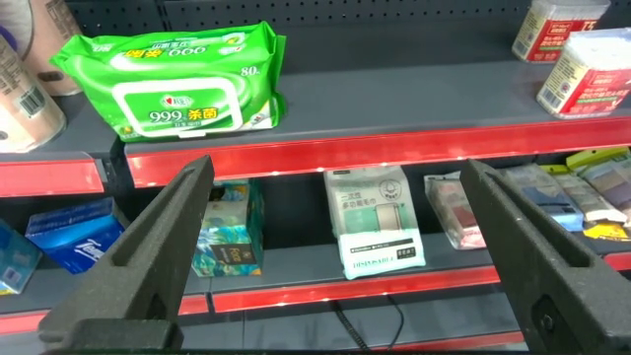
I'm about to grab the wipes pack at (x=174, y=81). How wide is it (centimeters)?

11.0 cm

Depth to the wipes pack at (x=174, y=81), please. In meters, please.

0.306 m

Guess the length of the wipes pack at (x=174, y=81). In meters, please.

0.191 m

